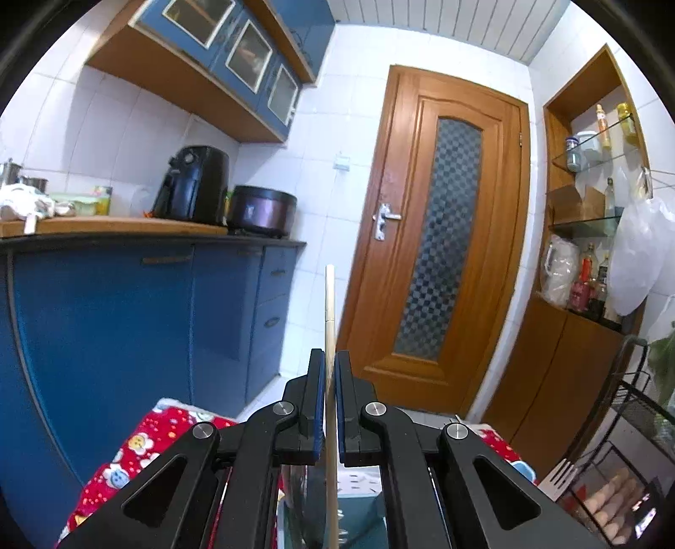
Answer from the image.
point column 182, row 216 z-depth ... 71.3cm
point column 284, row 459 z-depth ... 6.8cm
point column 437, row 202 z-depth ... 116.0cm
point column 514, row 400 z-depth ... 88.1cm
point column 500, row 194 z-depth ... 107.9cm
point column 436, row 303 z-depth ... 123.4cm
